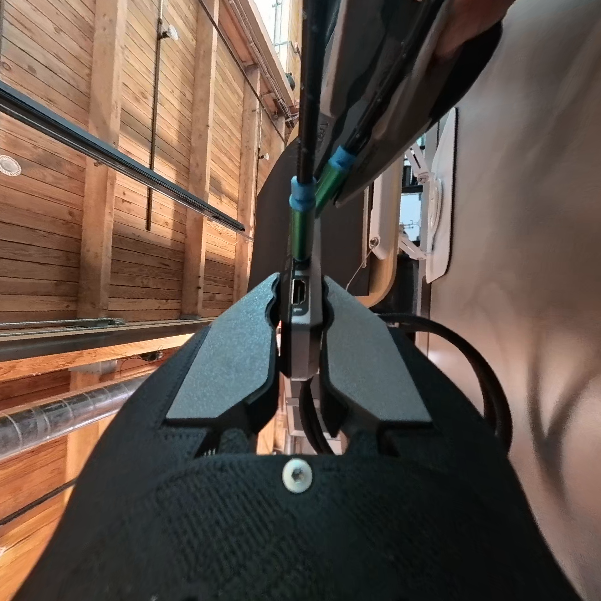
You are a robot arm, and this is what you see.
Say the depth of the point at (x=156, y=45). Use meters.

2.902 meters

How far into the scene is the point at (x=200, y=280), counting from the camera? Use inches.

133.4 inches

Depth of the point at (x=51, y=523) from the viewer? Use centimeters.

219.4 centimeters

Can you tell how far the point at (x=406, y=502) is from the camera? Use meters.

0.046 meters

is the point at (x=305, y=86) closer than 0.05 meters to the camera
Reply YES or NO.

NO

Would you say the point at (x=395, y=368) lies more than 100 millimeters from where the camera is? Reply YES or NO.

NO

